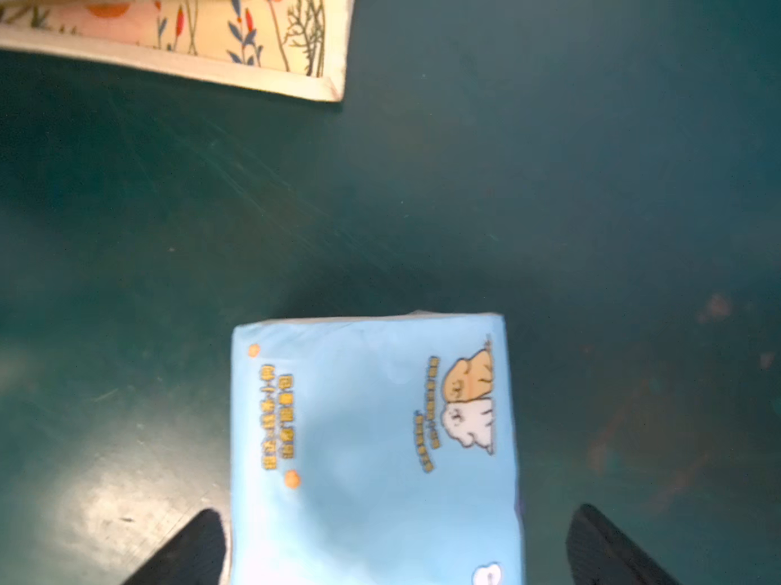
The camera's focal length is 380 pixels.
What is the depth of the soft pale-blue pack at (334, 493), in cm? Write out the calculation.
True size ~ 9.1 cm
Endpoints: (231, 493), (518, 493)
Size in the image = 518 - 231 = 287 px
Depth = focal length * true size / size in the image = 380 * 9.1 / 287 = 12.0 cm
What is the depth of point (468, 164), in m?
0.204
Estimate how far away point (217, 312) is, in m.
0.181
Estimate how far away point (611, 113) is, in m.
0.219
